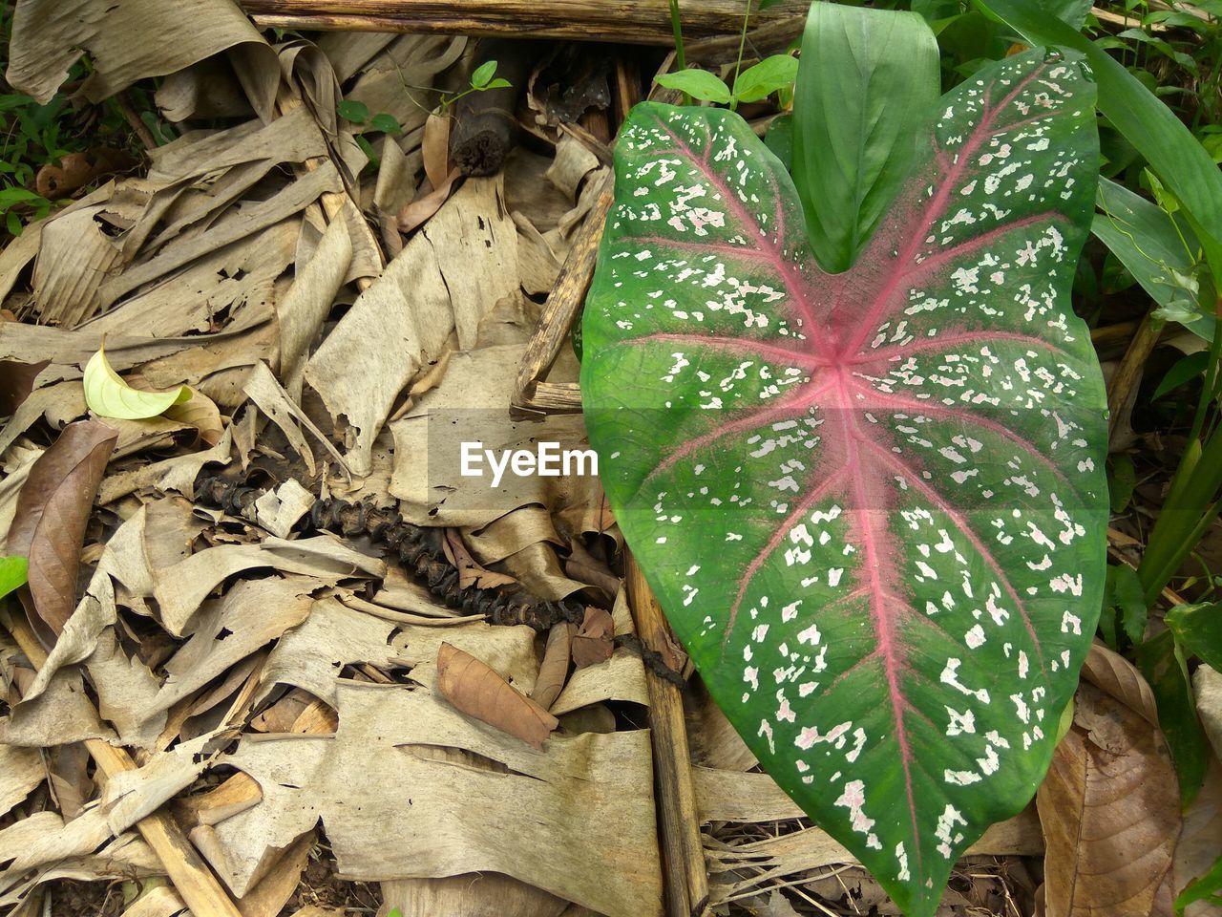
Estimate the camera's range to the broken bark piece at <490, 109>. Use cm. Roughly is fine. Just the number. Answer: 53
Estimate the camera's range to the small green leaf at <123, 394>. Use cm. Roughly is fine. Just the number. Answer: 46
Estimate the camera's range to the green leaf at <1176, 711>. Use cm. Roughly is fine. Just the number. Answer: 38
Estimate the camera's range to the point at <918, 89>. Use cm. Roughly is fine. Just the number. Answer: 33
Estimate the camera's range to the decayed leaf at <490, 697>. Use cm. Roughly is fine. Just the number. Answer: 39
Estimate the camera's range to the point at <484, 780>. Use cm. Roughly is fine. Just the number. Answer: 38
